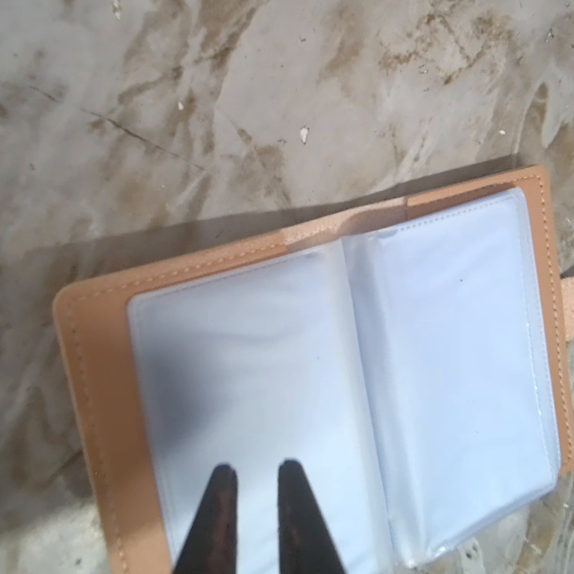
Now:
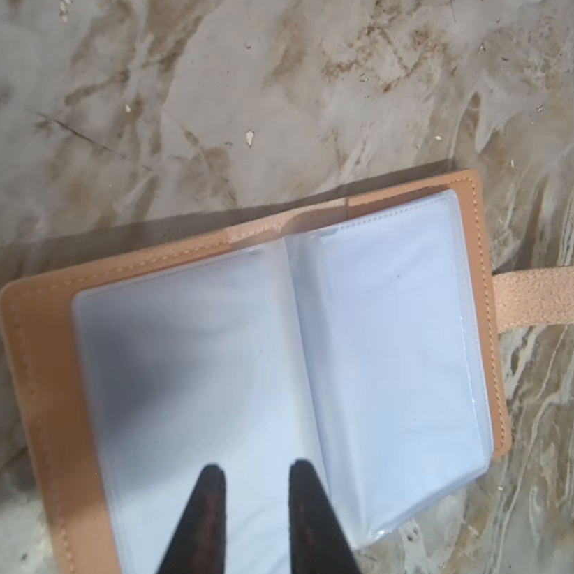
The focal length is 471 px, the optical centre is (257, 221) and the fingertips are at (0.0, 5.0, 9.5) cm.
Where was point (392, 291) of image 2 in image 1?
[453, 296]
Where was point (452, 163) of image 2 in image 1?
[517, 159]
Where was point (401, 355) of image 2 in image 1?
[463, 363]
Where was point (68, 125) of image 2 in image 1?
[121, 124]
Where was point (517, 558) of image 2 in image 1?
out of view
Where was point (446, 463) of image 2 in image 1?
[510, 478]
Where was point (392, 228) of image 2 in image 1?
[454, 229]
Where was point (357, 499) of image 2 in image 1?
[415, 515]
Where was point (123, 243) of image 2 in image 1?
[176, 244]
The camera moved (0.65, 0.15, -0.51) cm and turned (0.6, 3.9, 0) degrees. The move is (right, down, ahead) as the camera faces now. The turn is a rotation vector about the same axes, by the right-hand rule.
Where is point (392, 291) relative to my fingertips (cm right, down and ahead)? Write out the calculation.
In image 1: (453, 296)
Lens distortion: small
With the camera's turn undone = (453, 296) rotated by (-0.6, -3.9, 0) degrees = (417, 299)
Disparity in x = 417 - 392 = 25 px
Pixels from centre = 417 - 257 = 160 px
Depth = (focal length * move right - pixels from centre * move ahead) / disparity = (471 * 0.65 - 160 * (-0.51)) / 25 = (306.15 - (-81.6)) / 25 = 387.75 / 25 = 15.5 cm
Right of the camera = (x - centre x) * depth / focal length = (392 - 257) * 15.5 / 471 = 4.4 cm
Down from the camera = (y - centre y) * depth / focal length = (291 - 221) * 15.5 / 471 = 2.3 cm
Offset = (right, down, depth) - fingertips = (4.4, 2.3, 15.5) - (0.0, 5.0, 9.5) = (4.4, -2.7, 6.0) cm
Between the fingers? no
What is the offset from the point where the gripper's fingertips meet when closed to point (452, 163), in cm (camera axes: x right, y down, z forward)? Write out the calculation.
In image 1: (517, 159)
Lens distortion: small
With the camera's turn undone = (517, 159) rotated by (-0.6, -3.9, 0) degrees = (476, 166)
Disparity in x = 476 - 452 = 24 px
Pixels from centre = 476 - 257 = 219 px
Depth = (focal length * move right - pixels from centre * move ahead) / disparity = (471 * 0.65 - 219 * (-0.51)) / 24 = (306.15 - (-111.69)) / 24 = 417.84 / 24 = 17.4 cm
Right of the camera = (x - centre x) * depth / focal length = (452 - 257) * 17.4 / 471 = 7.2 cm
Down from the camera = (y - centre y) * depth / focal length = (163 - 221) * 17.4 / 471 = -2.1 cm
Offset = (right, down, depth) - fingertips = (7.2, -2.1, 17.4) - (0.0, 5.0, 9.5) = (7.2, -7.1, 7.9) cm
Between the fingers? no
